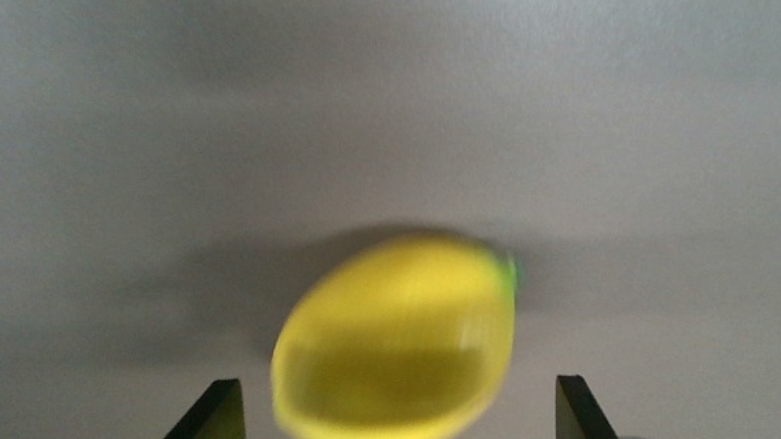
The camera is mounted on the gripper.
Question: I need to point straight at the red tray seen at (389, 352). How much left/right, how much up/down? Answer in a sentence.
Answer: I can't answer that: there isn't a red tray in the photo.

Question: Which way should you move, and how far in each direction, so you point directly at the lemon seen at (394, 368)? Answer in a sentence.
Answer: I'd say 0.1 in to the left and 0.0 in up.

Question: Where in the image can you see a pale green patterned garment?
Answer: I don't see a pale green patterned garment.

